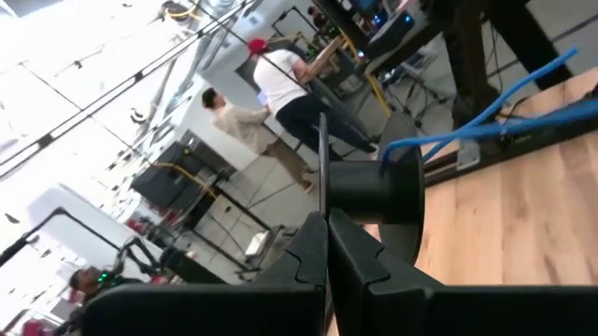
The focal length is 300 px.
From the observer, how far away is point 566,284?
385 millimetres

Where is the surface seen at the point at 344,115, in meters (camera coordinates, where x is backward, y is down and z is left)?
(-3.205, -0.589, -0.454)

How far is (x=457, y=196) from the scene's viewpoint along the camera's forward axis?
2.079 feet

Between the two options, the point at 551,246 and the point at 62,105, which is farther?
the point at 62,105

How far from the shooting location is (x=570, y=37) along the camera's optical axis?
72.42 inches

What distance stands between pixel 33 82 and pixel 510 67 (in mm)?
4404

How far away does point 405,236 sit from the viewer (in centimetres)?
13.4

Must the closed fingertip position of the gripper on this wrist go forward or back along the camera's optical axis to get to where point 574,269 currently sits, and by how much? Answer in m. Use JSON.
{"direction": "forward", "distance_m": 0.280}

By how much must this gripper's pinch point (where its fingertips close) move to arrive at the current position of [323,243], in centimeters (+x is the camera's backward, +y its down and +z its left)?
(3.4, -0.1, 0.5)

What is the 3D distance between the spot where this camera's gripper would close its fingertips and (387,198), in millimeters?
38

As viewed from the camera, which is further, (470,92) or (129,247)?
(129,247)

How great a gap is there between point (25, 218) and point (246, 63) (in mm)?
3623

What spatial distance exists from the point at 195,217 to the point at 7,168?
1942 mm

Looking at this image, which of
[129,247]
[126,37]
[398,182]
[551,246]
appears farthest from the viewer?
[126,37]

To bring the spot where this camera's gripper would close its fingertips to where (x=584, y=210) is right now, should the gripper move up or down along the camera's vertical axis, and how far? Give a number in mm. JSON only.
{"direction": "down", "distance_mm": 37}

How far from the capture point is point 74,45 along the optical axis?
316.1cm

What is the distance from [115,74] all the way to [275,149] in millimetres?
2176

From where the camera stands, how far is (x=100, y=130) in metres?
3.59

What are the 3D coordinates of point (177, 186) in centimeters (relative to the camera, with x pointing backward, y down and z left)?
(-271.2, 13.8, 111.7)

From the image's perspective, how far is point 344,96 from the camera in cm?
355.5

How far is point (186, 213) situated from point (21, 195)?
6.281 ft

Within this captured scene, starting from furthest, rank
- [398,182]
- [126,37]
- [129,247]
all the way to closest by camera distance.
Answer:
[126,37]
[129,247]
[398,182]

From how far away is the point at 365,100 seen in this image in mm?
3384

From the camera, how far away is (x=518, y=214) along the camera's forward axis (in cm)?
50.1

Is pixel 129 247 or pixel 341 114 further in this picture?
pixel 341 114

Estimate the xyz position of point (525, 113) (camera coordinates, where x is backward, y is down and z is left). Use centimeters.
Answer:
(-64.1, -12.3, -48.0)

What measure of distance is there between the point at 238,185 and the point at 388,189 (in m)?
4.74
